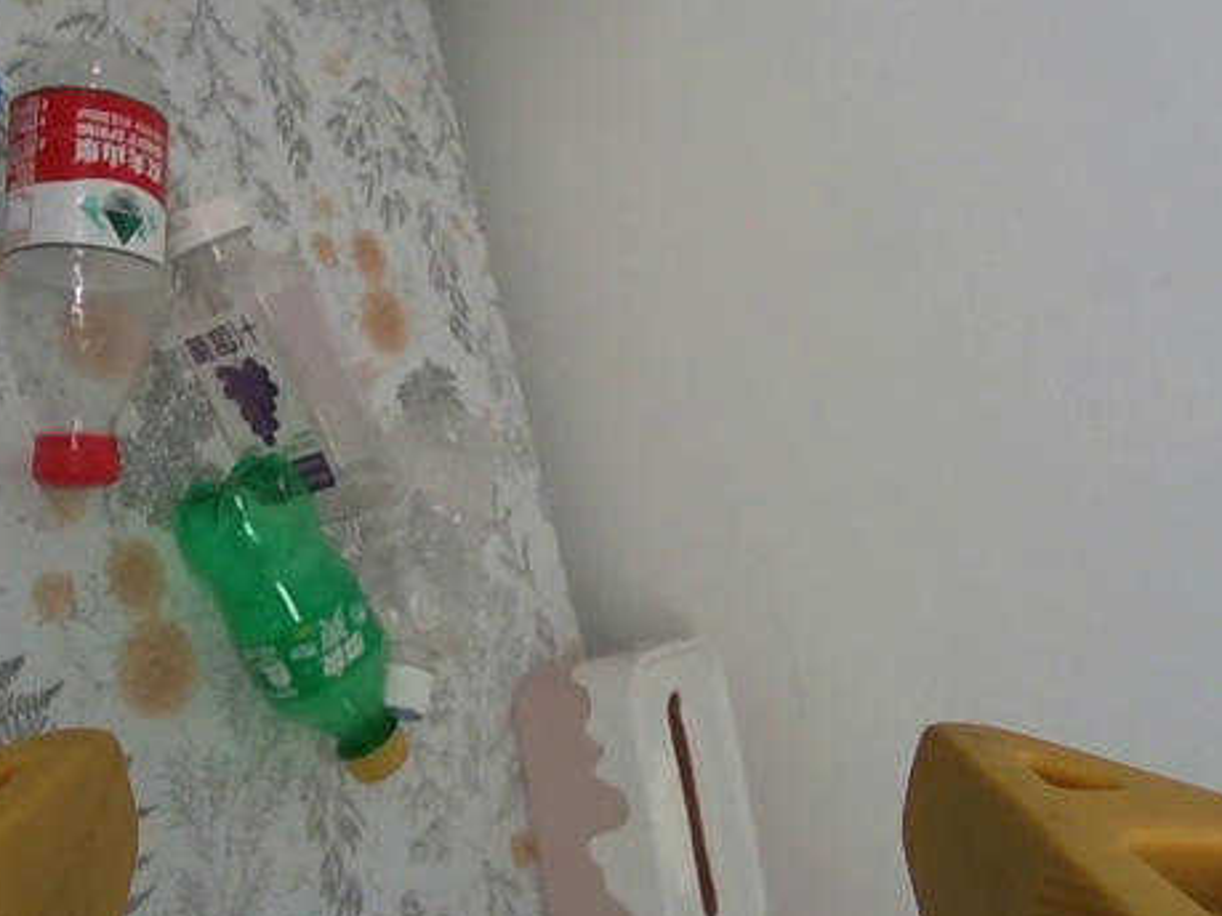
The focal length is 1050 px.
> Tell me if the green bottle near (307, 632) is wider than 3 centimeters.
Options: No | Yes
Yes
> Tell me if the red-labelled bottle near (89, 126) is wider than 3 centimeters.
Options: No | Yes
Yes
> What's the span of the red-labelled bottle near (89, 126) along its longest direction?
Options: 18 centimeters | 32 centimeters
18 centimeters
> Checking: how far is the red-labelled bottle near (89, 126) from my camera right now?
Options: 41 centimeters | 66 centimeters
41 centimeters
